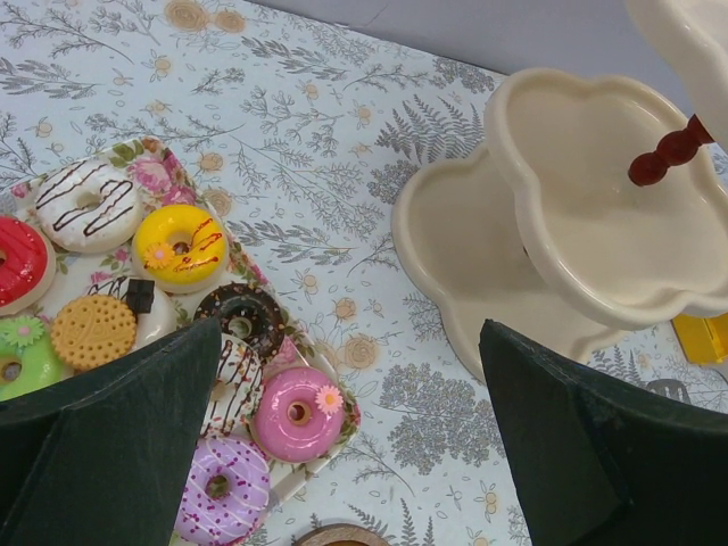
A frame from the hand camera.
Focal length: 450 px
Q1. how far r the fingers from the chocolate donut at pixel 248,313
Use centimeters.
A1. around 19.5 centimetres

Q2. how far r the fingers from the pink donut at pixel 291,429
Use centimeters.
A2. around 18.8 centimetres

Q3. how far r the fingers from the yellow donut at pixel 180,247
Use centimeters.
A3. around 22.4 centimetres

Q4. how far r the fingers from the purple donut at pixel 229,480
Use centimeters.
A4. around 20.1 centimetres

